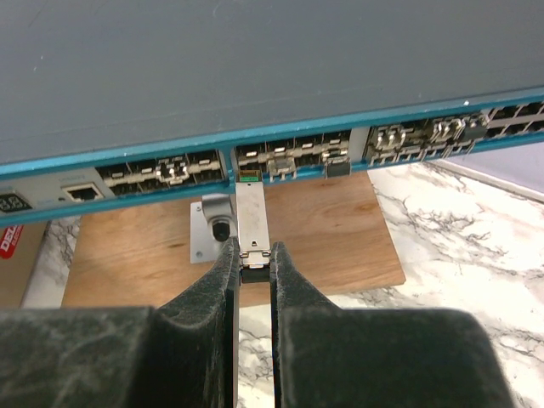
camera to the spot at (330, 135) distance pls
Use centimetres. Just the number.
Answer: 16.9
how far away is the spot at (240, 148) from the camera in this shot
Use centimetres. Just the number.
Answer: 16.2
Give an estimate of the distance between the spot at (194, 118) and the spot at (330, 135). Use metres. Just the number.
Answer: 0.068
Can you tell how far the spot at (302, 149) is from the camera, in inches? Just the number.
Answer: 6.7
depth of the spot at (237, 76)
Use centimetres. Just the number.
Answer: 17.4
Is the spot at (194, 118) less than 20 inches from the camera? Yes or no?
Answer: yes
